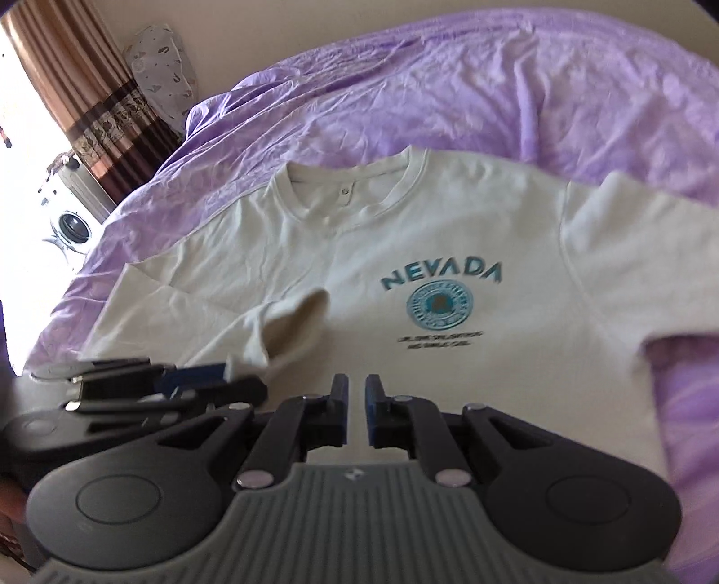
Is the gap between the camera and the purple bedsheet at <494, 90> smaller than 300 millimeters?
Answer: No.
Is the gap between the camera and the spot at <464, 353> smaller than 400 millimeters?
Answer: Yes.
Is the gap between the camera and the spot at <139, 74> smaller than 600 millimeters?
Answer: No.
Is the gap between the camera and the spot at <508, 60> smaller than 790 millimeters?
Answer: Yes.
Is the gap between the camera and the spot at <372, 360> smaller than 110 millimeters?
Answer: No.
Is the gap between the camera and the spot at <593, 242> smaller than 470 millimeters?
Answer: Yes.
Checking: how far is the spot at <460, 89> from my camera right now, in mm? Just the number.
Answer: 425
